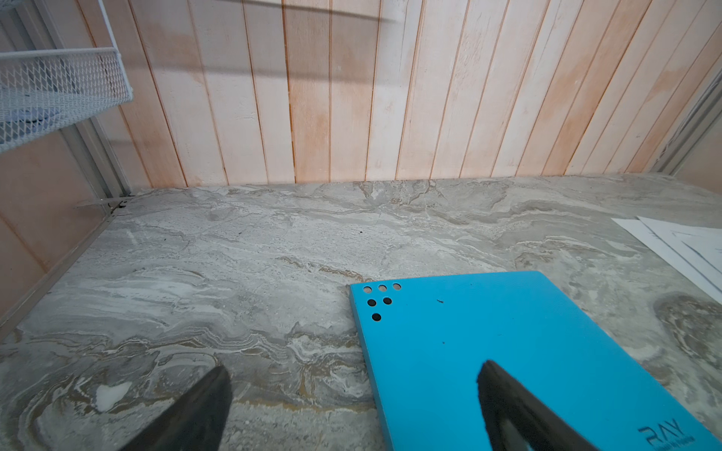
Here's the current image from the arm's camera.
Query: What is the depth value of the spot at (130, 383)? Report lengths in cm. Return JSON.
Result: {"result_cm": 18.5}
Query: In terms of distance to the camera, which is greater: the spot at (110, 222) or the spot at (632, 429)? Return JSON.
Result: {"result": "spot at (110, 222)"}
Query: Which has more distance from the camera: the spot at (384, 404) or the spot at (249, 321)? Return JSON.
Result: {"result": "spot at (249, 321)"}
